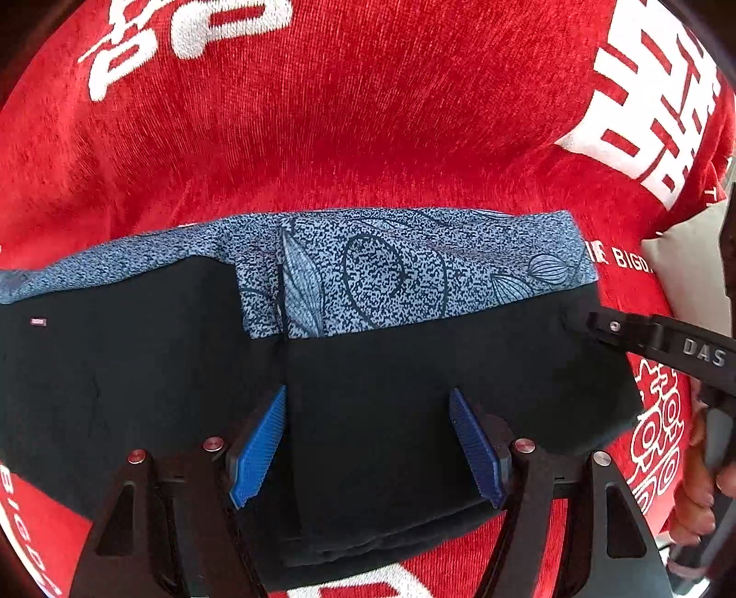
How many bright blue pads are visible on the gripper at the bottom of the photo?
Two blue pads.
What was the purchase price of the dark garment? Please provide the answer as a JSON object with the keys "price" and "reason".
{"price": null, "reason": "The purchase price of the garment cannot be determined from the photo."}
depth of the blue patterned waistband at (391,276)
[centimetres] Answer in JSON.
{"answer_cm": 12.3}
From this vantage point, how far off is the point at (269,499) in centimetres? Answer in JSON.
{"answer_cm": 9.1}
Give the 3D distance separating the point at (552,323) and the point at (580,289). [centimetres] Answer in JSON.
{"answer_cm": 3.8}
What's the z-distance of the point at (580,289) from the camera in centimetres? Answer in JSON.
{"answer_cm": 14.2}
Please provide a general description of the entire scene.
A black garment with a blue patterned band along its upper edge lies partly folded on red fabric decorated with white characters and lettering. Two dark gripper fingers with blue pads extend over it from the bottom of the view. At the right edge, a hand is visible near a dark device marked "DAS", with a cream-coloured item behind it.
